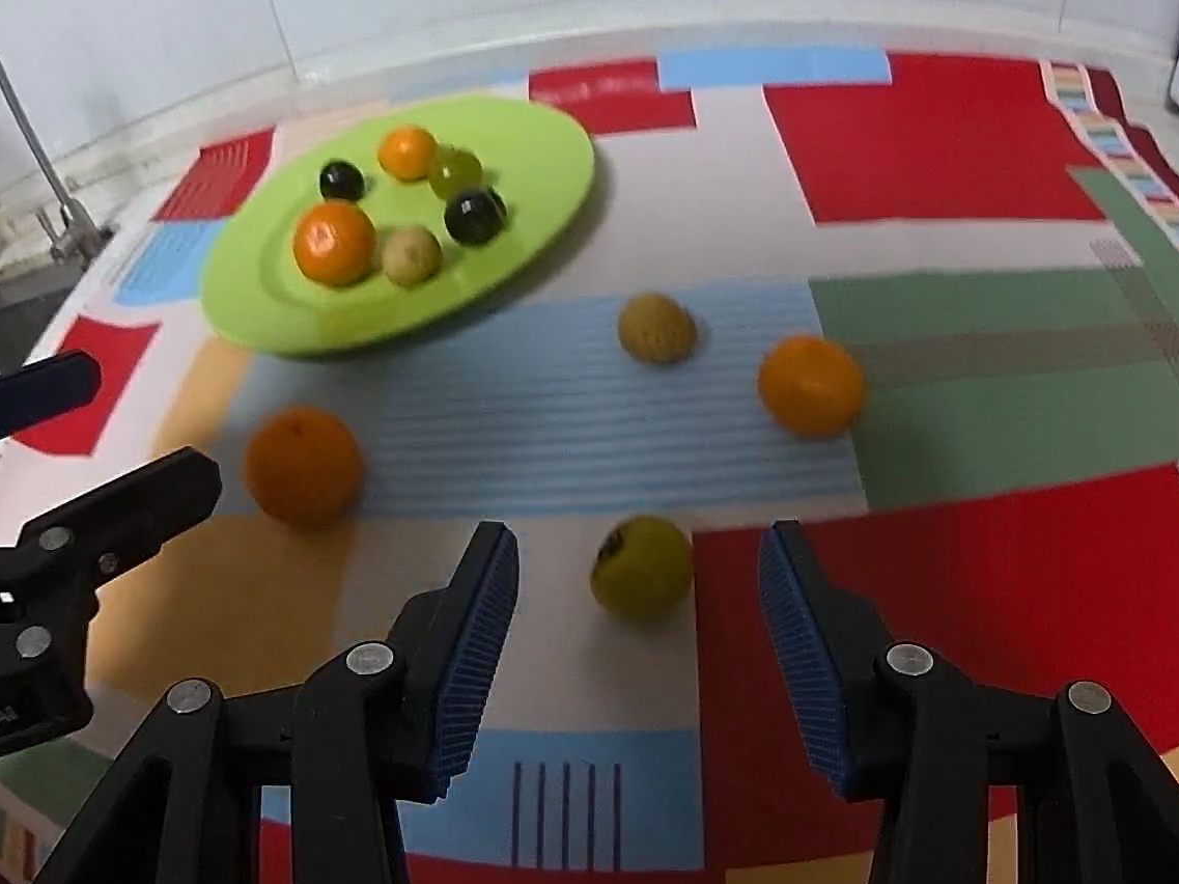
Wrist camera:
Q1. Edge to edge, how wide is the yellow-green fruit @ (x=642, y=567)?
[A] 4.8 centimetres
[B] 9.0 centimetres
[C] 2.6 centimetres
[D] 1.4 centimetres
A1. C

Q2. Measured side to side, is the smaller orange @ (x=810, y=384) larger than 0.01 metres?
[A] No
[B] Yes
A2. B

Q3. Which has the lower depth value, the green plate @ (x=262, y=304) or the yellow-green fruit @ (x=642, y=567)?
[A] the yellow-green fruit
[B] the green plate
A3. A

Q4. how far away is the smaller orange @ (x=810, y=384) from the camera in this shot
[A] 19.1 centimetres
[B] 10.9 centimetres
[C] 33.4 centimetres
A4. A

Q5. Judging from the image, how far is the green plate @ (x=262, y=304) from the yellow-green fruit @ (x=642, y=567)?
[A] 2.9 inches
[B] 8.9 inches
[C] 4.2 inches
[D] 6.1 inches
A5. B

